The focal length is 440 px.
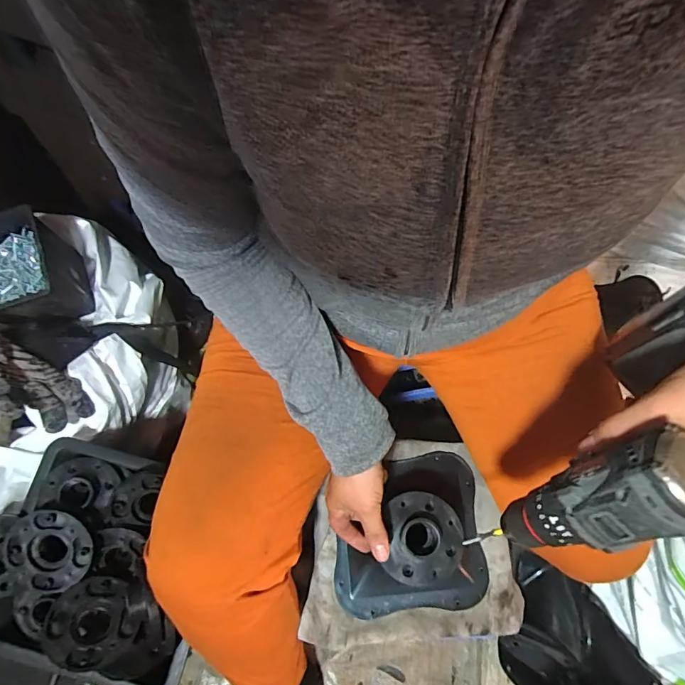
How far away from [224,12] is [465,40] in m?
0.092

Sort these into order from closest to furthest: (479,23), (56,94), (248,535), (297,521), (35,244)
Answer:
(479,23), (248,535), (297,521), (35,244), (56,94)

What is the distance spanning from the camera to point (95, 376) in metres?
0.636

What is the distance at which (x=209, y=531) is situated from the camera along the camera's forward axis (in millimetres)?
361

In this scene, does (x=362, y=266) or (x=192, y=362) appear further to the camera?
(x=192, y=362)

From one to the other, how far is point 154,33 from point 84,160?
745mm

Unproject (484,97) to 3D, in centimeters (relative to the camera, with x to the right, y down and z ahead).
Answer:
(6.2, -10.5, 20.6)

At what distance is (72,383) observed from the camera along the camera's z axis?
610 millimetres

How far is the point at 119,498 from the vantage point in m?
0.524

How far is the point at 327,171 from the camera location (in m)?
0.215

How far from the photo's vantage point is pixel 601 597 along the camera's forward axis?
69.3 cm

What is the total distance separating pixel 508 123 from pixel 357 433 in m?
0.266

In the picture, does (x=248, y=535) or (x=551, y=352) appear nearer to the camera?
(x=248, y=535)

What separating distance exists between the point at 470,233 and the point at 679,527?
19.5cm

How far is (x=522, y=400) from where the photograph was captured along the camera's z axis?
1.524ft

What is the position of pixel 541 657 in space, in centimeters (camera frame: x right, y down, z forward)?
(31.9, 50.7, 64.8)

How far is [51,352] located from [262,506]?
0.386m

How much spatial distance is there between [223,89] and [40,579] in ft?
1.871

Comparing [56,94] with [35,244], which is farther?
[56,94]

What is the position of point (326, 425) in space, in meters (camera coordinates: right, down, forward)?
(-0.014, 0.079, 0.396)

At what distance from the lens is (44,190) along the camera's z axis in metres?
1.095

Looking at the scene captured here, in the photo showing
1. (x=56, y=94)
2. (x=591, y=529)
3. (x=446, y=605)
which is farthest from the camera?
(x=56, y=94)

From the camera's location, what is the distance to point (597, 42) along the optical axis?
18.3cm
